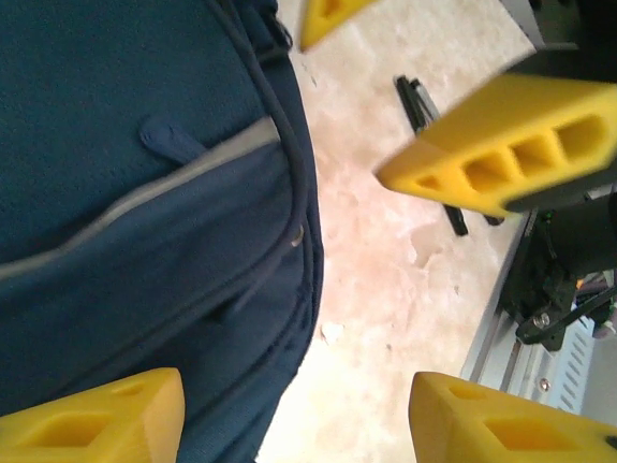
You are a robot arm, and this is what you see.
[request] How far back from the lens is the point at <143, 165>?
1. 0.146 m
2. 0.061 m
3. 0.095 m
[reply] 1
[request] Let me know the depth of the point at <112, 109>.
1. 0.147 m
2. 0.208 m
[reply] 1
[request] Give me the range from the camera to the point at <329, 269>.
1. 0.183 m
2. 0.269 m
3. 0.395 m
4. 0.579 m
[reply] 2
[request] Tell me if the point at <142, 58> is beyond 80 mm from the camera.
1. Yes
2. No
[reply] 1
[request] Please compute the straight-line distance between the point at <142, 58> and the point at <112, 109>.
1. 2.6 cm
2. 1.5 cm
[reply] 1
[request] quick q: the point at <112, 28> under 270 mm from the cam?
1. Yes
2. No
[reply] 1
